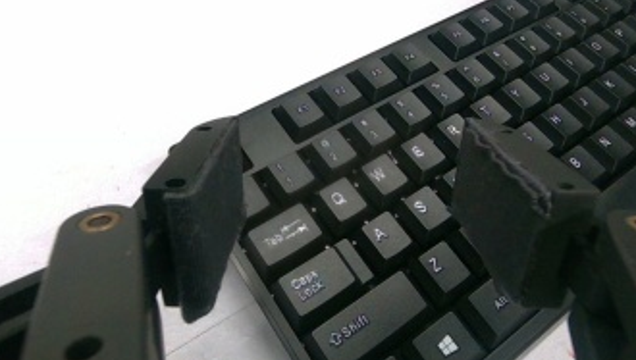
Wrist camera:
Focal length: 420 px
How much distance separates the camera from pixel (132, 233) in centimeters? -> ~7.3 centimeters
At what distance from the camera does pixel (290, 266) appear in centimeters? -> ~13.8 centimeters
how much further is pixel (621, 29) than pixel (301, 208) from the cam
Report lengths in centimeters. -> ~5.9 centimeters
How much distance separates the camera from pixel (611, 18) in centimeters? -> ~20.8 centimeters
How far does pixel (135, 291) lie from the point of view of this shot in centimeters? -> ~6.1 centimeters
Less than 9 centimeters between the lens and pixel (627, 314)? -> Yes
